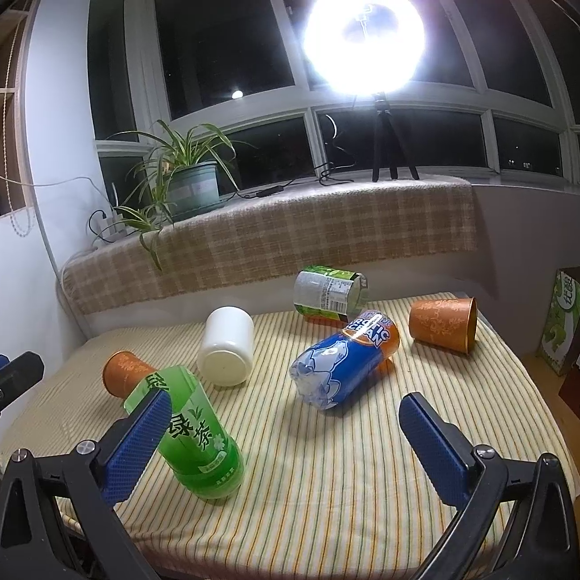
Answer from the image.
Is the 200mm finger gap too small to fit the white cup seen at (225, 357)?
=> Nope
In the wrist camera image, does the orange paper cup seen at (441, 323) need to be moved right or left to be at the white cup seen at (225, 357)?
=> Left
